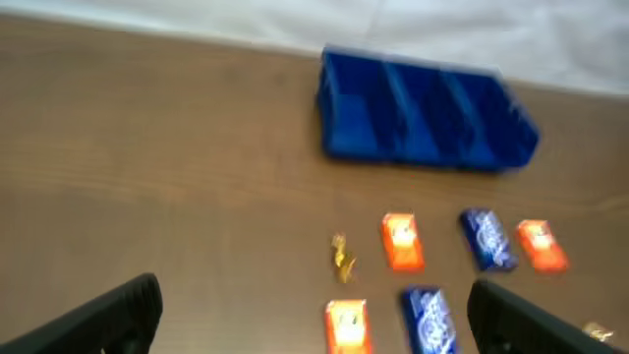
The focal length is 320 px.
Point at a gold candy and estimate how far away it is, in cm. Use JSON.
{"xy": [344, 259], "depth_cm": 33.7}
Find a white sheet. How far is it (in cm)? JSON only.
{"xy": [553, 40], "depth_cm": 61.6}
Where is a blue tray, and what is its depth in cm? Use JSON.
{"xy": [433, 116], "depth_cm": 50.1}
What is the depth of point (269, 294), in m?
0.304
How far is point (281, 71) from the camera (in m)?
0.549
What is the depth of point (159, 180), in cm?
36.2
